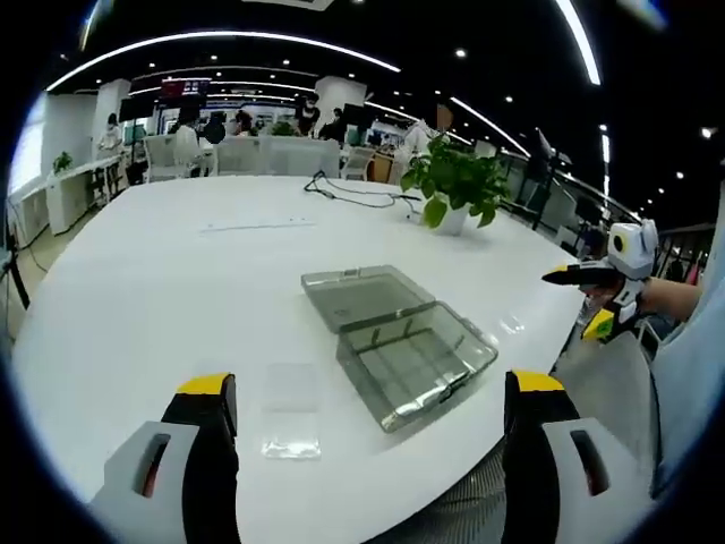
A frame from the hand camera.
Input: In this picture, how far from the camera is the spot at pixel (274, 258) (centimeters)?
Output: 40.2 cm.
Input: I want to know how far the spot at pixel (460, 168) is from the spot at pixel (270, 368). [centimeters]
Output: 69.3 cm.
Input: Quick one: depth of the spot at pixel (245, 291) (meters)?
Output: 0.311 m.
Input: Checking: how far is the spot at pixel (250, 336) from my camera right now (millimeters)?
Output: 249 mm.
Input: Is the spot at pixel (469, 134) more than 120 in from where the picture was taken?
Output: Yes.
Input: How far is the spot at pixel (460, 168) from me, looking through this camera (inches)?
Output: 24.9 in.
